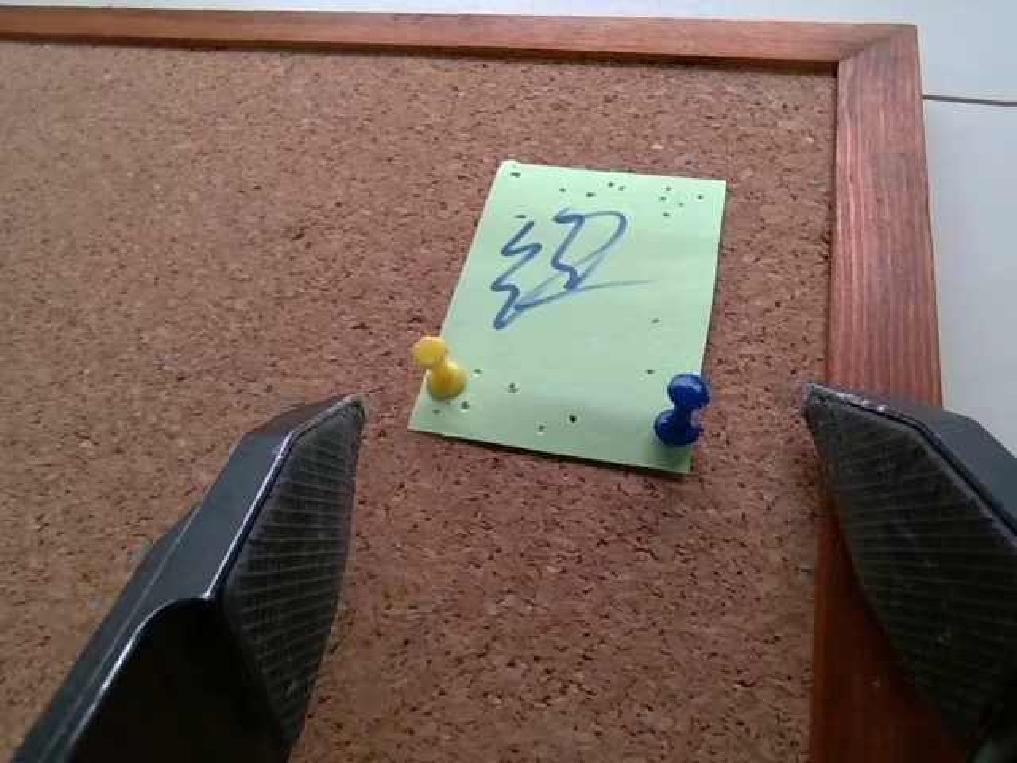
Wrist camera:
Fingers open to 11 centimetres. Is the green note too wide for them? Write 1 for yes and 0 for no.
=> 0
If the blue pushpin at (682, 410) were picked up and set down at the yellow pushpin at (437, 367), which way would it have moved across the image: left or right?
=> left
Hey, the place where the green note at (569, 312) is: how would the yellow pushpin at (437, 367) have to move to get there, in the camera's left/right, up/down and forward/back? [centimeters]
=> 2.6 centimetres to the right / 1.1 centimetres up / 1.0 centimetres forward
